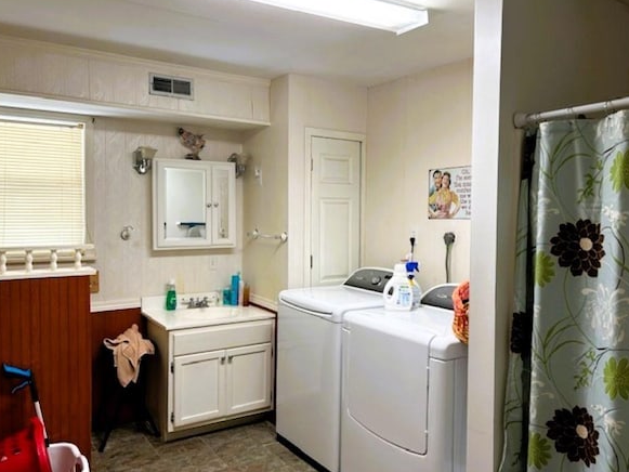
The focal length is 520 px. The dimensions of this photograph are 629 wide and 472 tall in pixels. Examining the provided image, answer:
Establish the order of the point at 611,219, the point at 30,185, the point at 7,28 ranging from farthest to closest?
the point at 30,185 → the point at 7,28 → the point at 611,219

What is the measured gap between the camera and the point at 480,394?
1920 mm

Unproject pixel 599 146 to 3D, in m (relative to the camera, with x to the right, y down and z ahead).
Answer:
(0.94, -0.30, 1.72)

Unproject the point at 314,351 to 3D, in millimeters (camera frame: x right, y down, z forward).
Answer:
(0, 680, 3068)

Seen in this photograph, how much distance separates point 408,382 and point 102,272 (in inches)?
90.3

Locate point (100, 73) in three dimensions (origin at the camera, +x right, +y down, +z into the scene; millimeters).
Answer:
(-1304, -991, 3147)

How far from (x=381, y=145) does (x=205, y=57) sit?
54.7 inches

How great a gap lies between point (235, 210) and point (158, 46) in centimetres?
144

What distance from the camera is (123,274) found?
368 centimetres

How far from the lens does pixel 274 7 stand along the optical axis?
242 cm

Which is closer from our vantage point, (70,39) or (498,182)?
(498,182)

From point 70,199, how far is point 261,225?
1319 millimetres

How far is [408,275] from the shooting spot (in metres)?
3.01

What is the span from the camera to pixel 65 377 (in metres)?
2.97

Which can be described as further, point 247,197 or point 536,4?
point 247,197

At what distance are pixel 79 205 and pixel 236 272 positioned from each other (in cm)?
126

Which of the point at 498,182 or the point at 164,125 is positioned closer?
the point at 498,182

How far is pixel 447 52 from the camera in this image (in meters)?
3.05

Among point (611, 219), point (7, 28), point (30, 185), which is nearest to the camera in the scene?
point (611, 219)

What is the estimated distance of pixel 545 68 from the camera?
1927 mm

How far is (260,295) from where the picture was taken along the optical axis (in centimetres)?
395

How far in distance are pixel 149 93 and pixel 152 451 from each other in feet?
7.49

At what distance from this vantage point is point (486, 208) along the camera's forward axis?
187 cm
